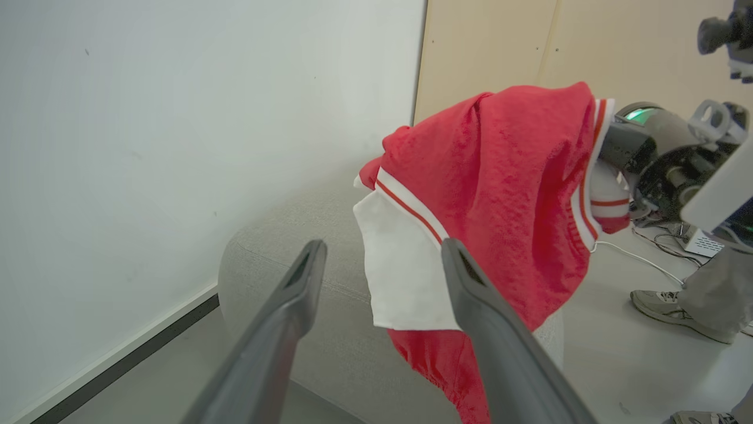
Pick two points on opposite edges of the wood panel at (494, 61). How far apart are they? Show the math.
True span: about 53.1 cm
Edge pixels: (420, 61), (542, 61)
Span in the image = 542 - 420 = 122 px
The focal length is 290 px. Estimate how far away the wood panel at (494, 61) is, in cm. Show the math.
Distance = focal length * true span / span in the image = 290 * 53.1 / 122 = 126.2 cm
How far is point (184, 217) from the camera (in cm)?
62.3
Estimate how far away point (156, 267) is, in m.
0.595
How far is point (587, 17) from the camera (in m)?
1.055
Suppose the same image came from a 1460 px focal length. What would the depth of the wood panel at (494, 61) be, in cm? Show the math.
Distance = focal length * true span / span in the image = 1460 * 53.1 / 122 = 635.5 cm
